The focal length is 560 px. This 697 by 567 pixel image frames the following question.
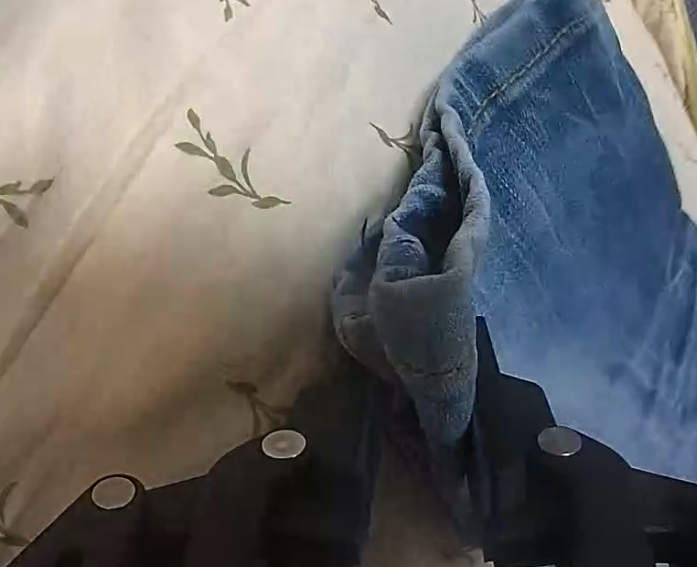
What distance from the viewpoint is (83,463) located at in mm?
87

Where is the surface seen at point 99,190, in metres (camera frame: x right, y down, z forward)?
(-0.044, -0.015, 0.093)

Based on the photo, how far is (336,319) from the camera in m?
0.113

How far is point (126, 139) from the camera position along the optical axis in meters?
0.097

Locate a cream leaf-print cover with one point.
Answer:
(37, 21)

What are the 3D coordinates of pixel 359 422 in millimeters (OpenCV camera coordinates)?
(2, 23, 92)

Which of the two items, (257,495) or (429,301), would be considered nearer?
(257,495)

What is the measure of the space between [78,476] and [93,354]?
0.022 metres

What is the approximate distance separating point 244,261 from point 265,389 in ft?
0.080

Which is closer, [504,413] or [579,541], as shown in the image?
[579,541]

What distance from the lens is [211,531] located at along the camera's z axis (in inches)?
2.73

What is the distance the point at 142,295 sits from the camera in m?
0.096

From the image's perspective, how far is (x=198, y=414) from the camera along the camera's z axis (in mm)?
100

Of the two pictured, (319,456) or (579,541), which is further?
(319,456)

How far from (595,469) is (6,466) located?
3.64 inches

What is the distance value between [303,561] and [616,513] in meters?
0.044

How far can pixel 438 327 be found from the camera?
96 mm

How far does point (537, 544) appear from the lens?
73 millimetres
